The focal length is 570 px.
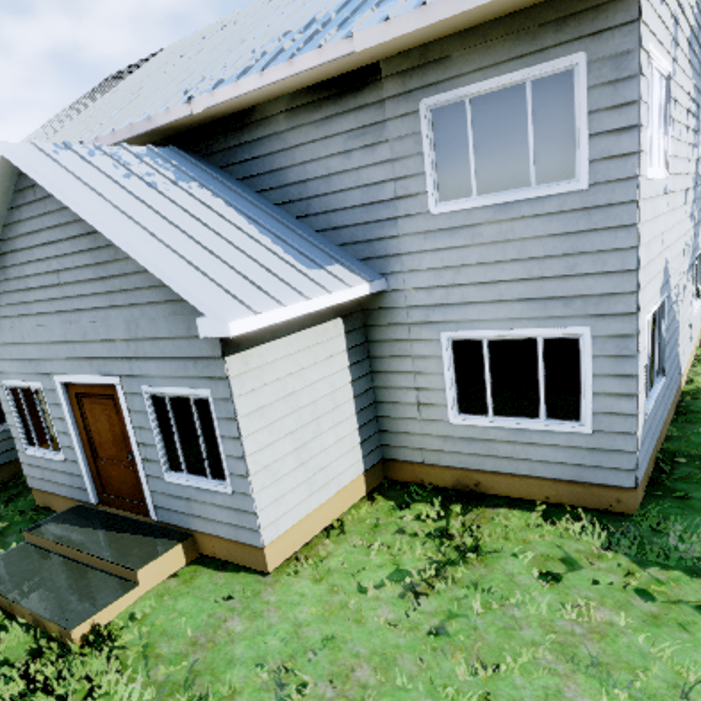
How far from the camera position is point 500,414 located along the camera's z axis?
816 centimetres

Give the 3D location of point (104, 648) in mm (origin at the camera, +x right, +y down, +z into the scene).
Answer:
(-2847, 3448, 6154)

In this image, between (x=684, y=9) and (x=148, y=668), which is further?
(x=684, y=9)

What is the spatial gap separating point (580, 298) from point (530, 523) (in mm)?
2991

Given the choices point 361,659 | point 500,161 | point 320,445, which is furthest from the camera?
point 320,445

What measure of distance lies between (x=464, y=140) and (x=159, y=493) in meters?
6.32

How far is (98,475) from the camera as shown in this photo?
8.94m

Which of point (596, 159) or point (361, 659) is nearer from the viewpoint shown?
point (361, 659)

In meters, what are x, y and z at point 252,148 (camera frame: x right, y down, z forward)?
(-1.57, -3.14, 9.40)

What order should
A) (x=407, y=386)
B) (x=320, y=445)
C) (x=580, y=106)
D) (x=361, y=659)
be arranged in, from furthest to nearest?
(x=407, y=386)
(x=320, y=445)
(x=580, y=106)
(x=361, y=659)

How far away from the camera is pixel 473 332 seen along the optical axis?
317 inches

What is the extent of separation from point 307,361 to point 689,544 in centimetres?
507

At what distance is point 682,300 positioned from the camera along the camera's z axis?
35.8ft

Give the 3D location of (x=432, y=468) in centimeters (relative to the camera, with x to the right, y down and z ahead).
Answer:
(129, 190, 895)

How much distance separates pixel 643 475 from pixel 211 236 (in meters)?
6.50

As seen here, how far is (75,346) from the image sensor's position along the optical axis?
8223 millimetres

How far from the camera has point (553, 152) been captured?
7.07 meters

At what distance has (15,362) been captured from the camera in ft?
30.8

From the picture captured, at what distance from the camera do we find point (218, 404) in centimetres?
681

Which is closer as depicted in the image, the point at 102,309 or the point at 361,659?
the point at 361,659

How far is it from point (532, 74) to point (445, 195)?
64.8 inches

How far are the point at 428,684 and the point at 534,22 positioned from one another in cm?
706

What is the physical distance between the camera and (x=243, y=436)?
6.76 m
